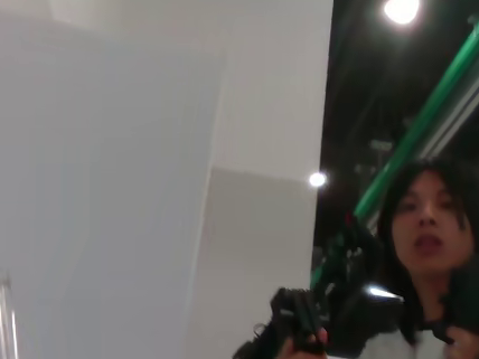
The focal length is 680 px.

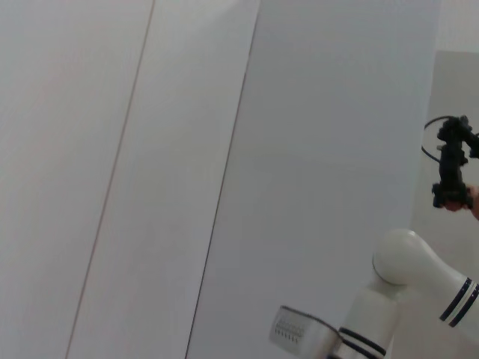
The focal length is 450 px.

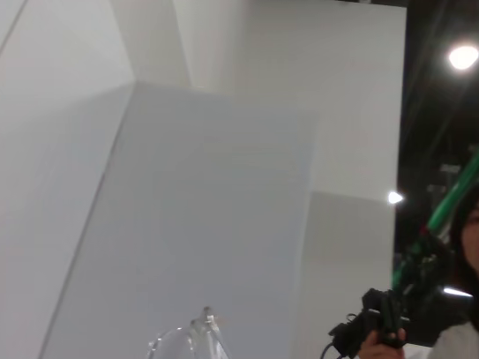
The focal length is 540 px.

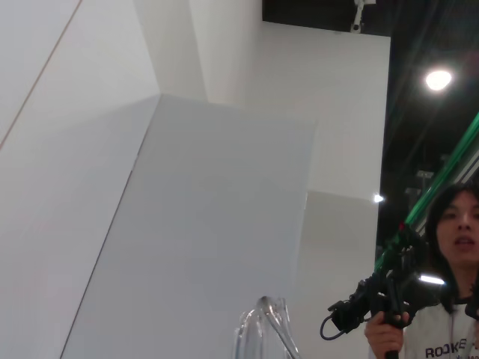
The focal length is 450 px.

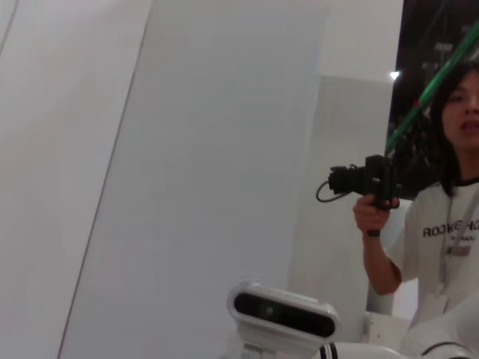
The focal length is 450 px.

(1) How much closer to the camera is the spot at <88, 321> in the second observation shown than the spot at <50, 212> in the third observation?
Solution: 0.7 ft
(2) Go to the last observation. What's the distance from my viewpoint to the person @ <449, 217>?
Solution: 3.6 ft
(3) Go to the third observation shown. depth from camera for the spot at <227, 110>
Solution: 3.6 ft
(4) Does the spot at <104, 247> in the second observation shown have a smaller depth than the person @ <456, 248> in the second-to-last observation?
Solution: yes
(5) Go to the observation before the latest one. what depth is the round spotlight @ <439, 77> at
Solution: 11.5 ft
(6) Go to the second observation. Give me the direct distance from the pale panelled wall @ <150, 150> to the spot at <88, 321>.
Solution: 0.9 ft
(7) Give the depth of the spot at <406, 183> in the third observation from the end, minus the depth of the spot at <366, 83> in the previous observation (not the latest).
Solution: 7.9 ft
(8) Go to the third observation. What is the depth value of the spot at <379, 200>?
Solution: 7.1 ft
